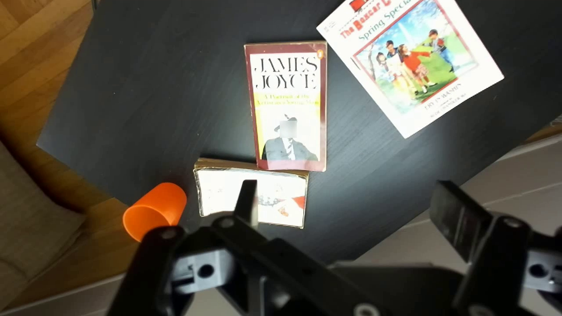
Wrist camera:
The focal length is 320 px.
How much does the picture cover near (286, 65) measure along its longest side? I need it in centimeters.
Answer: 18.5 centimetres or so.
Find the true width of the picture cover near (286, 65). I need it in centimeters.
Answer: Best guess: 10.5 centimetres.
Does the orange cup or the worn white book near (406, 44) sit farther from the camera?
Answer: The orange cup is further away.
I want to know how far the picture cover near (286, 65) is from the camera. I need it in centimeters.
Answer: It's roughly 42.8 centimetres from the lens.
